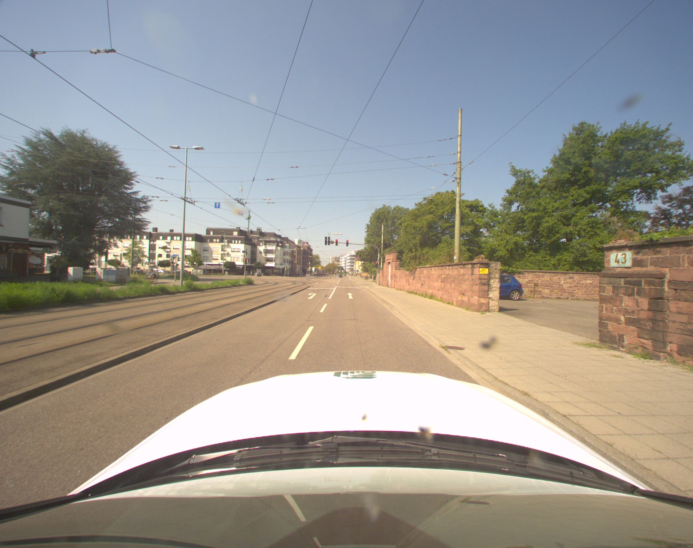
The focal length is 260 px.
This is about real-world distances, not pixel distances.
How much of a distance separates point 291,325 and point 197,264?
75524 mm

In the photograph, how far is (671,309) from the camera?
4286 mm

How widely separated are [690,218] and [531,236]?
26311 millimetres

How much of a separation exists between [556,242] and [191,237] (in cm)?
8838

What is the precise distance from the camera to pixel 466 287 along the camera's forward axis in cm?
1078

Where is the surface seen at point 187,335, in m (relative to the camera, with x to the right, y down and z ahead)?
(-4.11, 1.57, 6.49)

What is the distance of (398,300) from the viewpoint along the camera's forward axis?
1366cm

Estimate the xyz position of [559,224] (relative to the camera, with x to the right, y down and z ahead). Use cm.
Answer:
(1920, -435, 2386)

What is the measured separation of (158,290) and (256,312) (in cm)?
892

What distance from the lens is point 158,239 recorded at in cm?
7956

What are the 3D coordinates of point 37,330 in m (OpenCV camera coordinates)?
(-7.60, 1.37, 6.29)

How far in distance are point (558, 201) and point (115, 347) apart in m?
33.0

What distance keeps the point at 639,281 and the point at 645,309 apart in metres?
0.50

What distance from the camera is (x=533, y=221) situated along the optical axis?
25.4 metres

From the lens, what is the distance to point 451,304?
12093mm

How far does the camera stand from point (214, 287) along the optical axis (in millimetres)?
21439

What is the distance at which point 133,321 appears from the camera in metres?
7.69

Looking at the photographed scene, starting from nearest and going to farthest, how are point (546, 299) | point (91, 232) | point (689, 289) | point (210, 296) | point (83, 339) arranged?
point (689, 289)
point (83, 339)
point (210, 296)
point (546, 299)
point (91, 232)

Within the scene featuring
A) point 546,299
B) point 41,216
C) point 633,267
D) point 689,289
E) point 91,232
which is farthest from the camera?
point 91,232

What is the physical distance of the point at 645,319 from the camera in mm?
4556

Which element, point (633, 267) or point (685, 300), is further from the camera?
point (633, 267)

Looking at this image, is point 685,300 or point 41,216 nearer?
point 685,300

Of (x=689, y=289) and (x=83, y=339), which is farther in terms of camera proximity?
(x=83, y=339)
